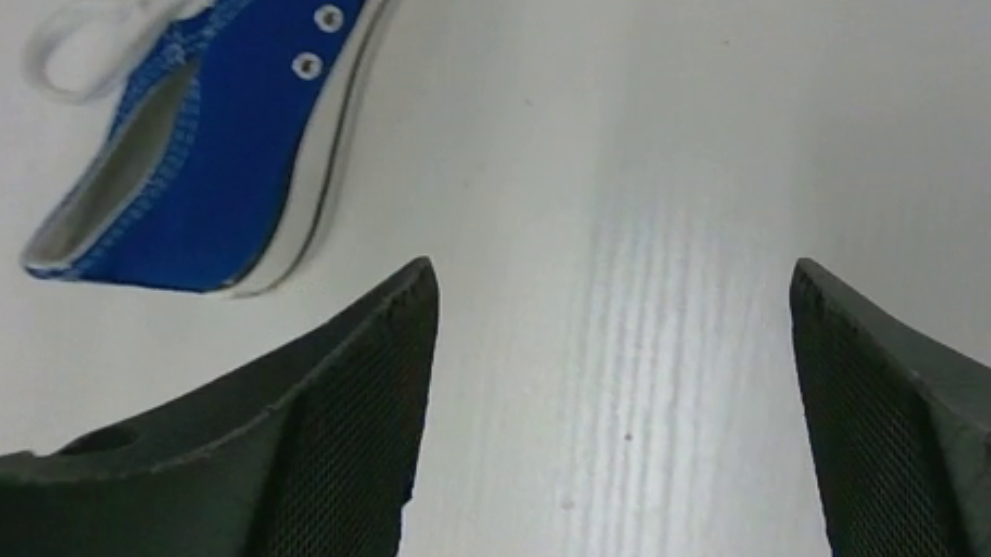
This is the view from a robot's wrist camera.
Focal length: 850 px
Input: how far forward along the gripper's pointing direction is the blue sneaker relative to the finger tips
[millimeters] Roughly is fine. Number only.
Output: 78
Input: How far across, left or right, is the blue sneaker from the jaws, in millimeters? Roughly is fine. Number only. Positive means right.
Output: -124
